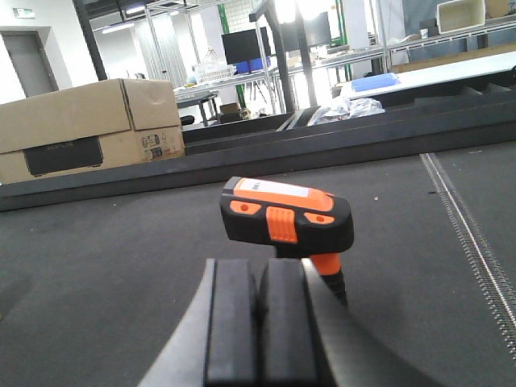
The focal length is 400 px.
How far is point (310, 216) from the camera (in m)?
0.302
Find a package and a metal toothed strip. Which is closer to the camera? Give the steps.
Package: at (114, 122), depth ≈ 102.7 cm
Metal toothed strip: at (497, 288), depth ≈ 41.6 cm
Compare the depths: 41.6 < 102.7
Answer: metal toothed strip
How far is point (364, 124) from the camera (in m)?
1.130
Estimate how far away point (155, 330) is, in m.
0.482
